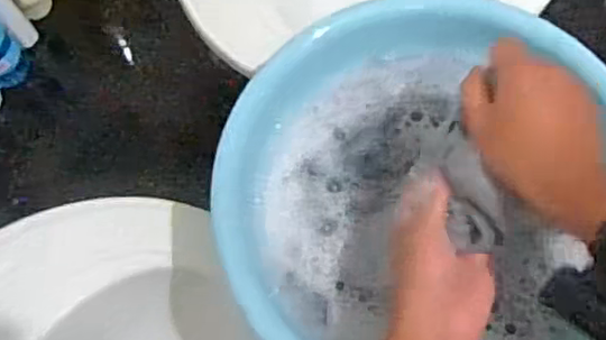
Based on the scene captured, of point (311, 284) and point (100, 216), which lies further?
point (100, 216)

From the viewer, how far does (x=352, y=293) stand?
56.7cm

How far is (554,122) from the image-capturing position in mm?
460

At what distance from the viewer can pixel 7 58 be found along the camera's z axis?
28.39 inches

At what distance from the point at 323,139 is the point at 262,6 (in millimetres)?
220

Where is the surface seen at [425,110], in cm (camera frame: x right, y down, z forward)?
(10.9, -5.3, 61.4)

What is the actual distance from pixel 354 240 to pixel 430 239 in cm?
10.9

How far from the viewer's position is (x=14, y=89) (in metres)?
0.76

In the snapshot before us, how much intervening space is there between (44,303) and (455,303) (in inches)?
16.16

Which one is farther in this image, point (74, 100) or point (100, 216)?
point (74, 100)

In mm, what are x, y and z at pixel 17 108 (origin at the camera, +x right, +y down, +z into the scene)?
(-304, -67, 772)

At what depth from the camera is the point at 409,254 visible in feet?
1.57

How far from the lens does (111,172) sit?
86.7cm

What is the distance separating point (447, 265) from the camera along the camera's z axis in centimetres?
48.0

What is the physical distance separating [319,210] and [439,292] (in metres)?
0.15

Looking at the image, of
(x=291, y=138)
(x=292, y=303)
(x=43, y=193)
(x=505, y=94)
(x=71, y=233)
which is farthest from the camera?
(x=43, y=193)

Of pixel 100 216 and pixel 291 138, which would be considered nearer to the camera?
pixel 291 138

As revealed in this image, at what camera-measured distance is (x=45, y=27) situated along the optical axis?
2.559ft

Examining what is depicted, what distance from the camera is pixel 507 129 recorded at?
18.14 inches

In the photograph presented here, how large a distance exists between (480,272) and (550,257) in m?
0.09

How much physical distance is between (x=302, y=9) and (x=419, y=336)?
1.409 ft

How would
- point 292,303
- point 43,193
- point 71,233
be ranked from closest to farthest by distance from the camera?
point 292,303 < point 71,233 < point 43,193

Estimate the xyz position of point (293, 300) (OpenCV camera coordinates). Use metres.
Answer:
(-0.006, 0.099, 0.552)
